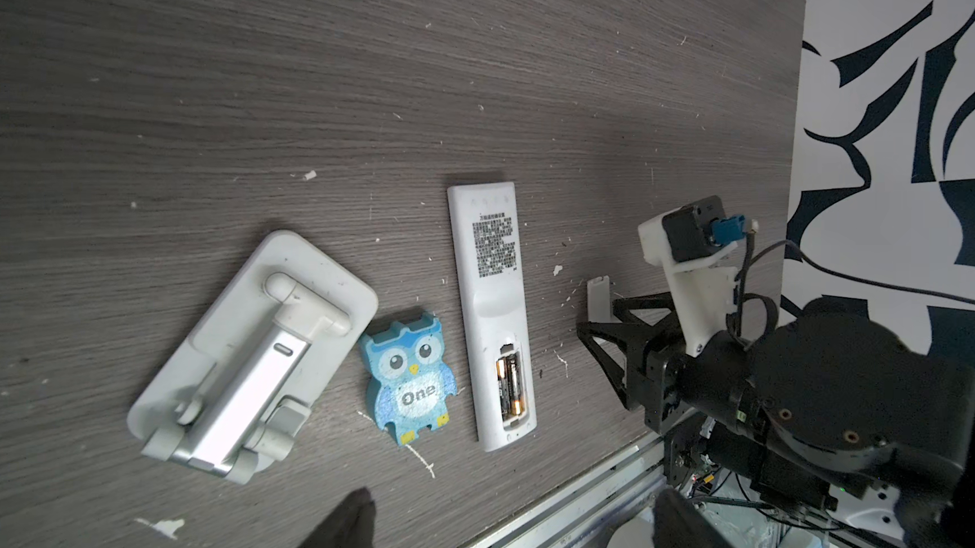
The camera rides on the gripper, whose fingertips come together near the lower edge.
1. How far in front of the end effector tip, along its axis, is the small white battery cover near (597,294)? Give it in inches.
~10.2 in
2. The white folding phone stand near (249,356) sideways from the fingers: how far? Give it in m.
Left 0.123 m
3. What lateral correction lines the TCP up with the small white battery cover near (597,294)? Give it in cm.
Right 8.6 cm
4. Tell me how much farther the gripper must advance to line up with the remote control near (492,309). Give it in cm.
~17.0 cm
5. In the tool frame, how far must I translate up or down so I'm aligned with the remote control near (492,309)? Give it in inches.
Down 1.4 in
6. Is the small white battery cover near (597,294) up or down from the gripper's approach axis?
Down
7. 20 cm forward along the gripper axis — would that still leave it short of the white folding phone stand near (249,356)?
No
